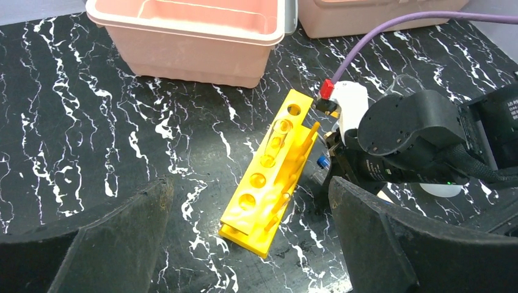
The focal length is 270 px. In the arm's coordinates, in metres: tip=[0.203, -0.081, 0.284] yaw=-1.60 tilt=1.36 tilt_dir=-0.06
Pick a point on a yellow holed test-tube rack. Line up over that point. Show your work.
Yellow holed test-tube rack: pixel (258, 204)
Where the gripper would land: (228, 245)
Gap right in the image ~ 0.032 m
Gap up in the image ~ 0.038 m
Image right, in the arm's axes = (cos(yaw), sin(yaw)) = (cos(-1.60), sin(-1.60)) = (-0.029, -1.000)
Image up, in the arm's axes = (-sin(yaw), cos(yaw)) = (1.000, -0.029)
Move = gap right * image right + gap up * image up = 0.032 * (-0.029, -1.000) + 0.038 * (1.000, -0.029) = (0.037, -0.033) m
Target = tip + move = (0.203, -0.081) + (0.037, -0.033) = (0.240, -0.114) m
Distance to move = sqrt(0.037**2 + (-0.033)**2) = 0.050 m
Lined up before the move (within 0.02 m)? 0.050 >= 0.02, so no
